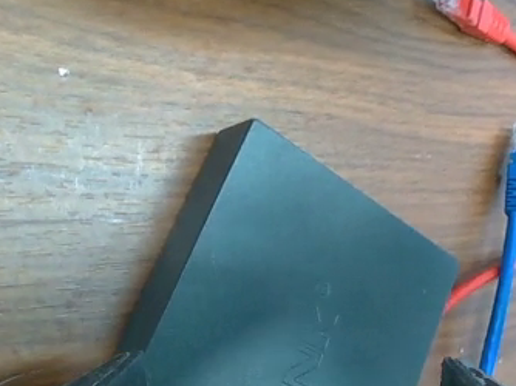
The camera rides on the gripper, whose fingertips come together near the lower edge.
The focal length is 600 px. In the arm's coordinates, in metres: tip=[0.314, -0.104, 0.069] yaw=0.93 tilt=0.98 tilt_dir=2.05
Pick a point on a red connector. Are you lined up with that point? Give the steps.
Red connector: pixel (467, 10)
Where the gripper would land if it went straight down: (234, 353)
Offset right in the image: about 0.113 m
Offset up in the image: about 0.134 m
Image right, in the arm's axes = (cos(yaw), sin(yaw)) = (cos(0.93), sin(0.93)) = (0.598, 0.802)
Image up, in the arm's axes = (-sin(yaw), cos(yaw)) = (-0.802, 0.598)
Move = offset right * image right + offset up * image up = 0.113 * (0.598, 0.802) + 0.134 * (-0.802, 0.598) = (-0.040, 0.171) m
Target = tip + move = (0.314, -0.104) + (-0.040, 0.171) = (0.274, 0.067) m
Distance to move = sqrt((-0.040)^2 + 0.171^2) = 0.176 m
Lined up (within 0.02 m)? 0.176 >= 0.02, so no
